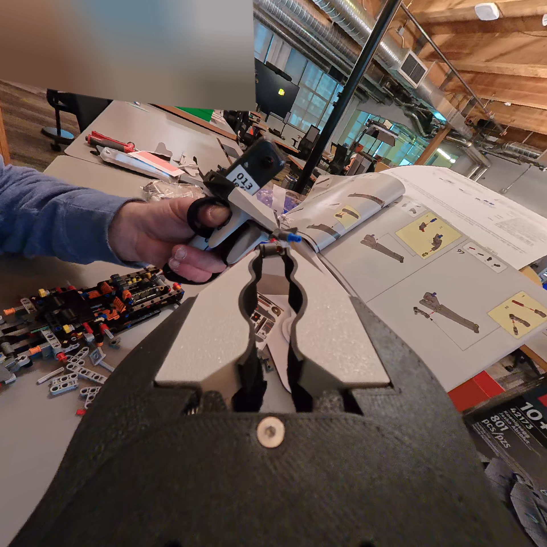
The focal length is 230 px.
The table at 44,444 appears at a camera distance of 22 cm.
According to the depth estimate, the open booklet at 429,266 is 33 cm from the camera.
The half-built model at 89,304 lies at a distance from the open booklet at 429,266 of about 48 cm.
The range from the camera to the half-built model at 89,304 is 31 cm.
